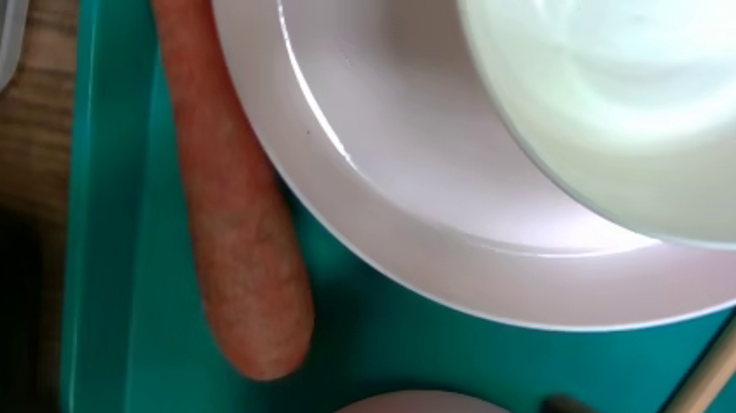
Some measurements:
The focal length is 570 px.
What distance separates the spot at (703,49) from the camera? Estimated at 0.154 meters.
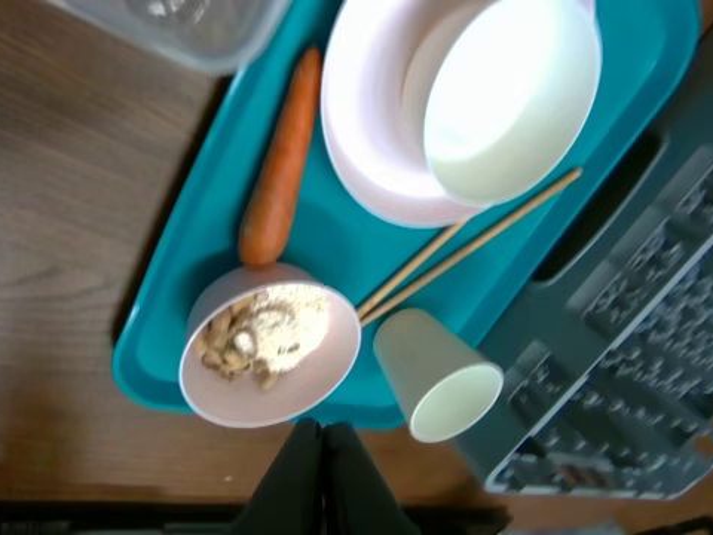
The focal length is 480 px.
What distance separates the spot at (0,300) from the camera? Estimated at 0.259 meters.
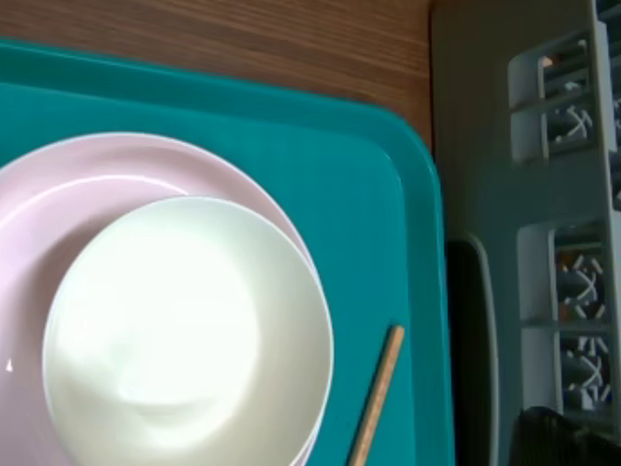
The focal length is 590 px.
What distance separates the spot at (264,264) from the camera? Estimated at 0.260 meters.
